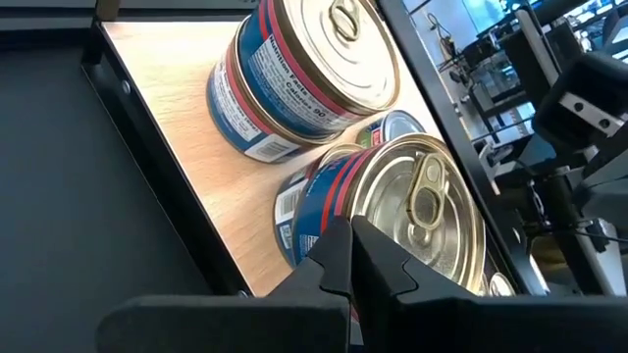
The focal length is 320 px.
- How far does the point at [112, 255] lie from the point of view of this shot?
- ~16.9 cm
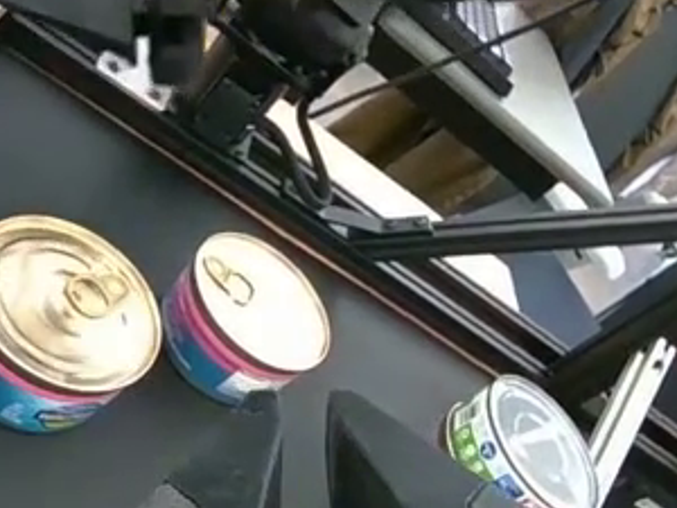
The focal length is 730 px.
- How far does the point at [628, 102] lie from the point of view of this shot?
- ~157.8 cm
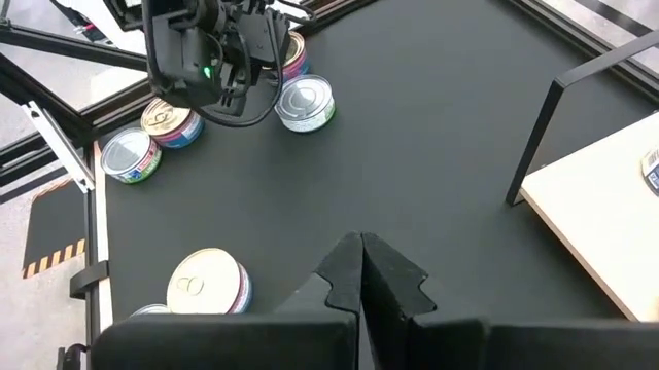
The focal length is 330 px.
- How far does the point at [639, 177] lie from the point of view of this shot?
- ~30.9 cm
